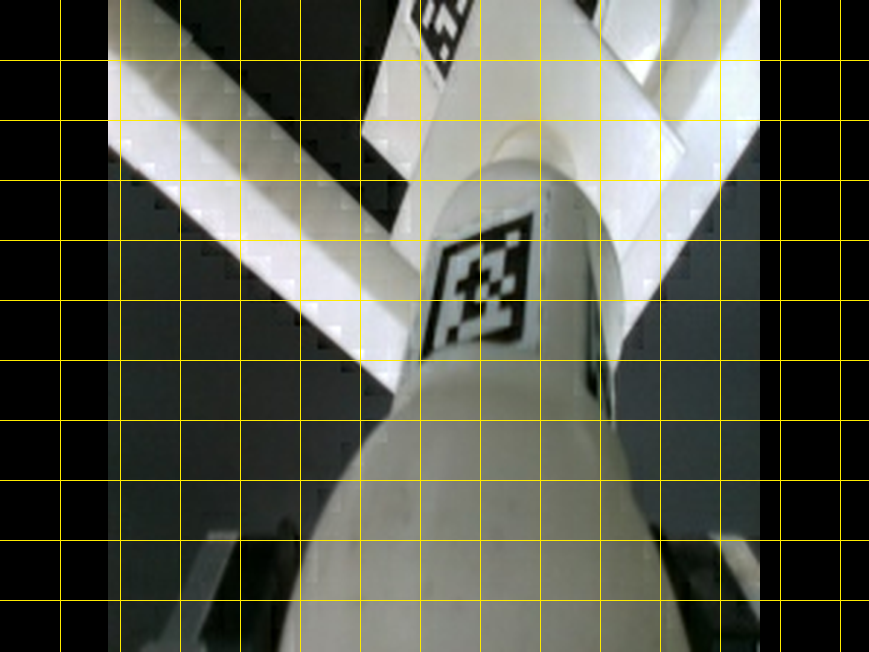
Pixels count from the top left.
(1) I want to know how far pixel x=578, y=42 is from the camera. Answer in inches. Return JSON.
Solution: {"value_in": 4.4}
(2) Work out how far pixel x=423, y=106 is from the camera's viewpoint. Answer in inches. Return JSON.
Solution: {"value_in": 6.8}
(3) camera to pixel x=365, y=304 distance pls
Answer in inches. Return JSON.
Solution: {"value_in": 7.2}
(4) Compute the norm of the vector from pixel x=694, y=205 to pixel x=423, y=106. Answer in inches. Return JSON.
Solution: {"value_in": 3.8}
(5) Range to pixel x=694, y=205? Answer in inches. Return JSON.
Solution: {"value_in": 6.1}
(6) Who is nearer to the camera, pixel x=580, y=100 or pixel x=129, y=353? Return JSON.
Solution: {"value": "pixel x=580, y=100"}
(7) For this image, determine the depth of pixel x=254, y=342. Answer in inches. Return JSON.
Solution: {"value_in": 9.1}
